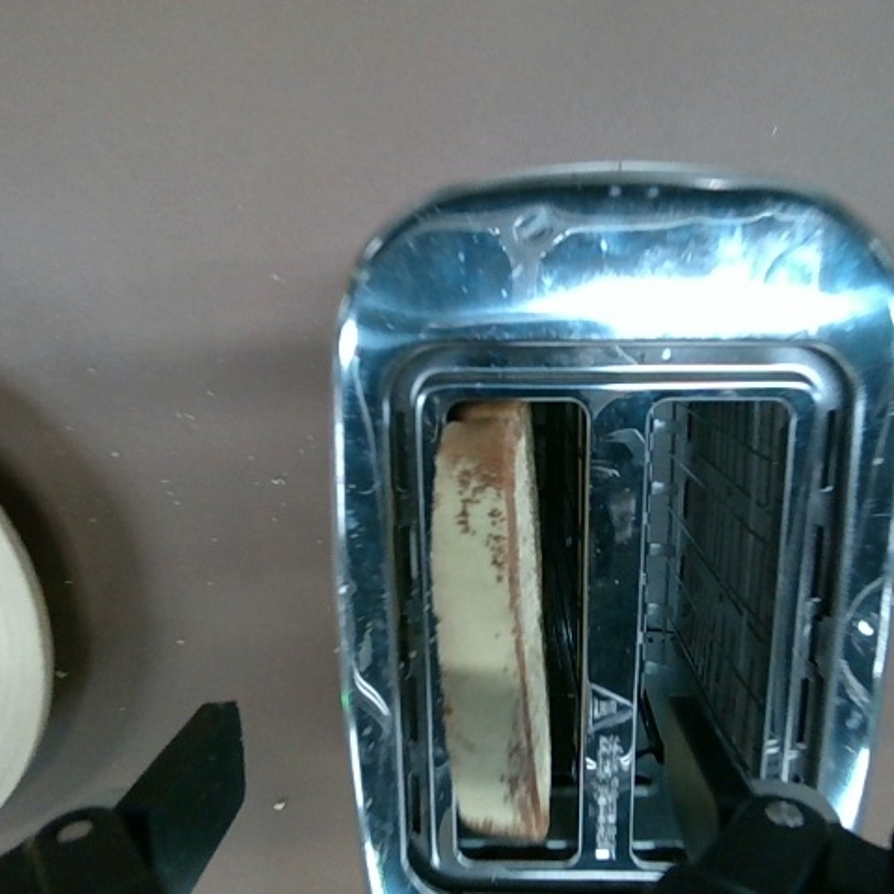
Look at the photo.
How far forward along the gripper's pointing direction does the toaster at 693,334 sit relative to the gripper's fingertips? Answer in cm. That'd be 2.1 cm.
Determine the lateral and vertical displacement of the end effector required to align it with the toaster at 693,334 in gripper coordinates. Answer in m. Move 0.058 m right and 0.086 m up.
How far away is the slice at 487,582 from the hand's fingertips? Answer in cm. Approximately 3.2 cm.
